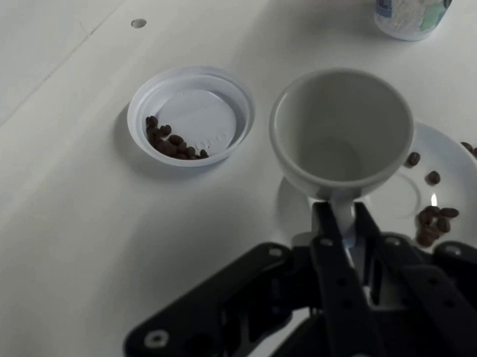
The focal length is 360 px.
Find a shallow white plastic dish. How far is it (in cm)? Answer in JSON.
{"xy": [198, 100], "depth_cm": 29.4}
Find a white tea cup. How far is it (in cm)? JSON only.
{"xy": [342, 122], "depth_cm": 19.1}
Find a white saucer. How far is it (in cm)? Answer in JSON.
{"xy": [405, 195], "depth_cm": 25.0}
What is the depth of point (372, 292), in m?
0.13
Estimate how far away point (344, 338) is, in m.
0.07
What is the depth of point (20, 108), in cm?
29.0
